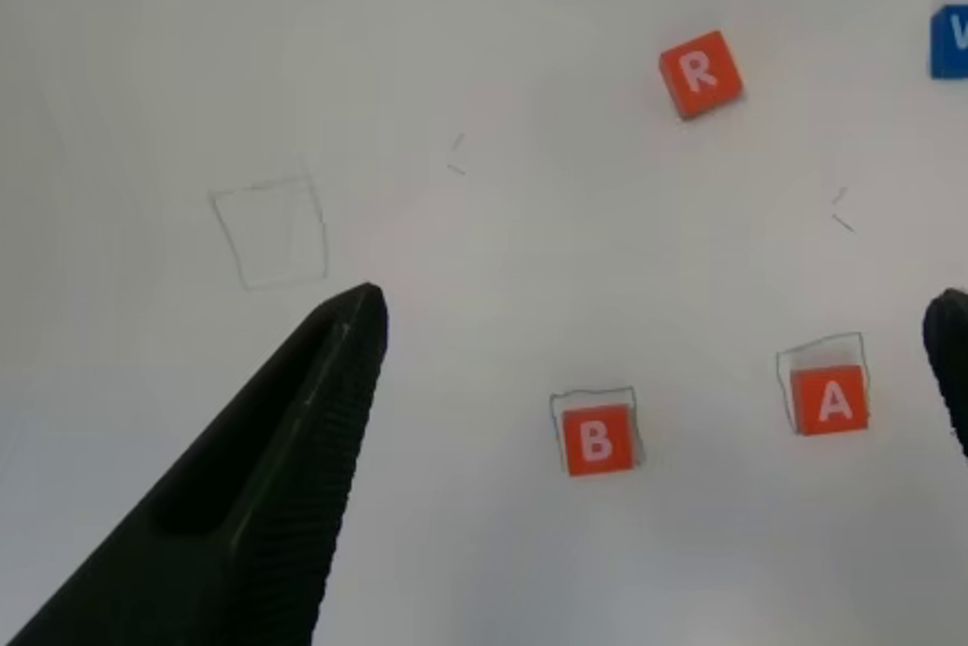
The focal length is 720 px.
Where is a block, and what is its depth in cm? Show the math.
Position in the image: (699, 67)
Edges: (668, 89), (733, 61)
Apparent size = sqrt((733 - 668)^2 + (89 - 61)^2) = 71 px
True size: about 3.3 cm
Depth = focal length * true size / apparent size = 720 * 3.3 / 71 = 33.5 cm
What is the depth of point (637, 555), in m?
0.34
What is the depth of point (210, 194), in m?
0.34
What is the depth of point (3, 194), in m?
0.34
